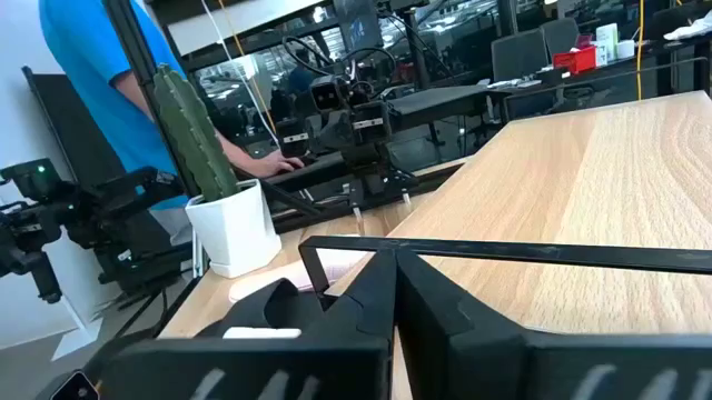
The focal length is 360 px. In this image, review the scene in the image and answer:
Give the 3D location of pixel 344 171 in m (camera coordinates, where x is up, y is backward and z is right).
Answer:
(0.086, -1.077, -0.058)

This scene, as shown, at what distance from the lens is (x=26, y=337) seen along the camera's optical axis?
2.754 m

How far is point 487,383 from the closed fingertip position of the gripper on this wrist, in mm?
64

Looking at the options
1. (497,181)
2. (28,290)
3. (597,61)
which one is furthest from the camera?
(28,290)

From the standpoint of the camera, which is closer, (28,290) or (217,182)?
(217,182)

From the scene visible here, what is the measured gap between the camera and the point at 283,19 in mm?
3532

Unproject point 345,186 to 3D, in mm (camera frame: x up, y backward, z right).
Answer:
(38, -962, -49)

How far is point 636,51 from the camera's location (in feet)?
7.483

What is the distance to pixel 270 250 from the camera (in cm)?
66.7

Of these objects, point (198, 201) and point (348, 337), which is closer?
point (348, 337)

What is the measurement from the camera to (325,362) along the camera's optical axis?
3.5cm

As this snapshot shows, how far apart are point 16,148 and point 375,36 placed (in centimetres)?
285.8

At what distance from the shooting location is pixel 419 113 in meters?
1.069

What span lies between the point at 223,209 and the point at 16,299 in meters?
3.225

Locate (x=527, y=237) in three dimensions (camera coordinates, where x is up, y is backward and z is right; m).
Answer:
(-0.021, -0.207, 0.095)

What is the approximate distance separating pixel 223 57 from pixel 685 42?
3.728 metres

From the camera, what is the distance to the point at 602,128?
355 mm

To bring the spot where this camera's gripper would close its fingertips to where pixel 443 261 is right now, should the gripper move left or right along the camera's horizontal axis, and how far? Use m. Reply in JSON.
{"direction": "right", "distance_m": 0.036}

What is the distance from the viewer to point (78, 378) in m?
0.378

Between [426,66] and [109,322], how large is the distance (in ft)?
9.554

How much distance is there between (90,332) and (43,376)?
0.419 metres

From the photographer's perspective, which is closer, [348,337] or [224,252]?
[348,337]

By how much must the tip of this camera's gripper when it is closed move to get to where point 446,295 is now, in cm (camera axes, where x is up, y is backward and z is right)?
(-0.1, 3.6, 0.6)

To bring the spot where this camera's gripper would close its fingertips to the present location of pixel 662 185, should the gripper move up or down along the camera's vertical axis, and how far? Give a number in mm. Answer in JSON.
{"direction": "up", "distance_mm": 28}

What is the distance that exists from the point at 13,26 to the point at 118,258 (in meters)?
3.079

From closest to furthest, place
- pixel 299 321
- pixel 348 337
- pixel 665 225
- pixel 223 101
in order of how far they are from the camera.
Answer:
pixel 348 337 < pixel 665 225 < pixel 299 321 < pixel 223 101

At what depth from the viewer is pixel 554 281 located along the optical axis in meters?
0.177
